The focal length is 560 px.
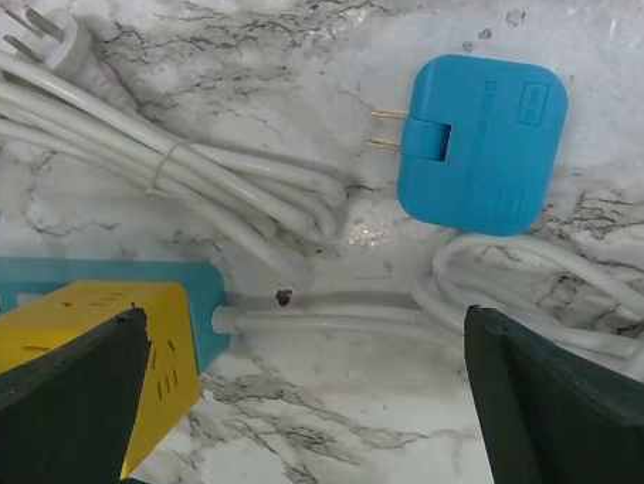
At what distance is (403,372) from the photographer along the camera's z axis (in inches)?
10.37

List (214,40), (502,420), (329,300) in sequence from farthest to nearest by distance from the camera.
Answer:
(329,300) → (214,40) → (502,420)

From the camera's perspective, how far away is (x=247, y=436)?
0.300m

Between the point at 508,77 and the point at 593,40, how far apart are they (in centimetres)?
3.6

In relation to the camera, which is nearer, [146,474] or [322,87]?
[322,87]

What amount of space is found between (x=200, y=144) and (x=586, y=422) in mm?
190

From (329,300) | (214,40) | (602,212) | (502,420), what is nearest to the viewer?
(502,420)

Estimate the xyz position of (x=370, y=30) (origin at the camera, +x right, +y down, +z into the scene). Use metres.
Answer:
(0.020, -0.085, 0.223)

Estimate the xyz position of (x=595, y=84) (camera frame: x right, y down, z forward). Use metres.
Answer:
(0.103, -0.059, 0.207)

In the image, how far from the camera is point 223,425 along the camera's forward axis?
302 mm

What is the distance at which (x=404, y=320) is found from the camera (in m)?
0.256

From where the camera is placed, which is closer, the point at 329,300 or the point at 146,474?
the point at 329,300

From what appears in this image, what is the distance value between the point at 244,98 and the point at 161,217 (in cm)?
7.4

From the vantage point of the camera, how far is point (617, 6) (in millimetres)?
198

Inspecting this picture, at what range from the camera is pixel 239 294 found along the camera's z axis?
0.905ft

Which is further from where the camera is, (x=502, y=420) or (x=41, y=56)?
(x=41, y=56)

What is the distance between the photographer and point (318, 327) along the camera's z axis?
0.261m

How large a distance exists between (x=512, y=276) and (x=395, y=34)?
11.1 centimetres

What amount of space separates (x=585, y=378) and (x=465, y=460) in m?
0.197

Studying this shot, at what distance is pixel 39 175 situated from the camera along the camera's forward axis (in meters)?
0.288

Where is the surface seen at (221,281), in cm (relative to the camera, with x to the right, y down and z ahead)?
(-4.9, 2.0, 27.5)

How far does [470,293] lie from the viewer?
236 mm
